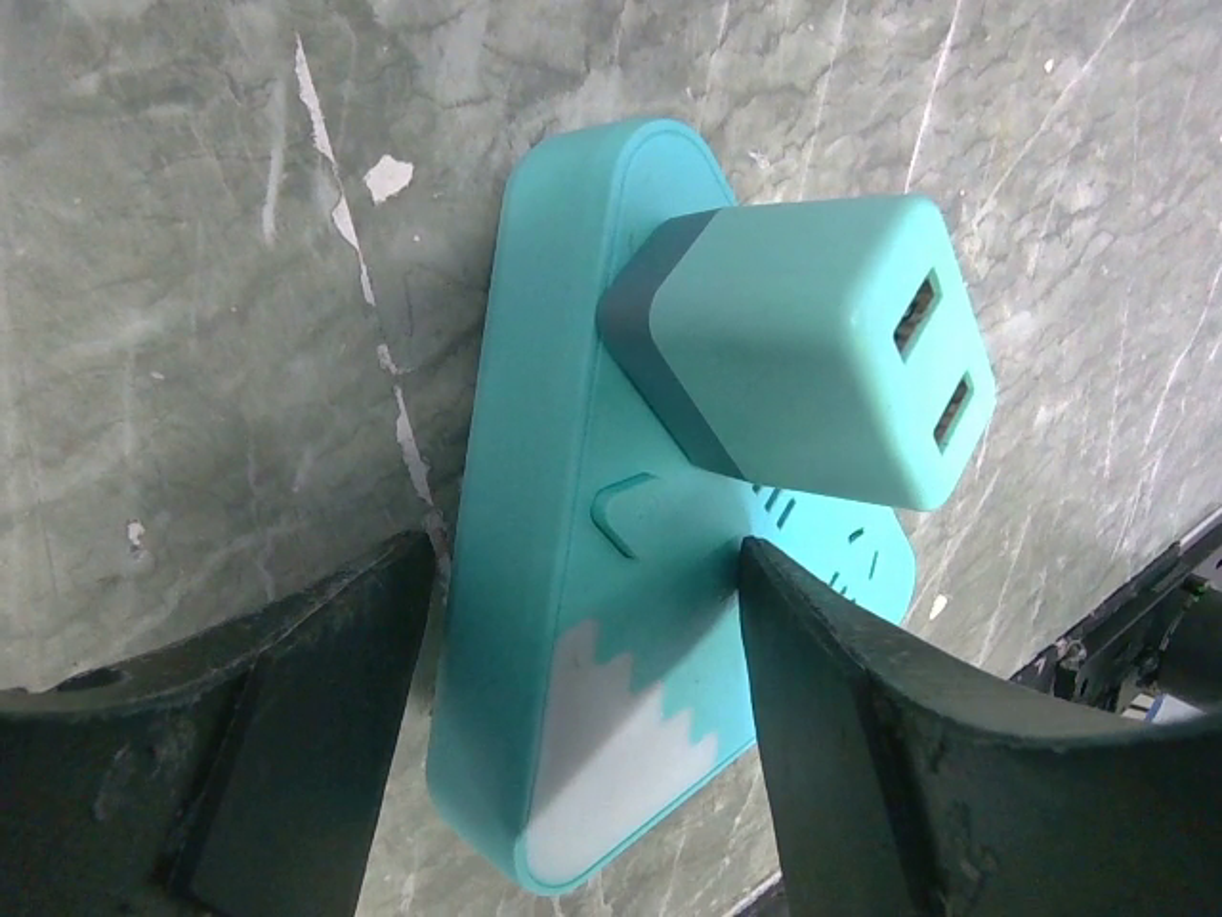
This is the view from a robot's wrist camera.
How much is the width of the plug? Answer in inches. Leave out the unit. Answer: 2.1
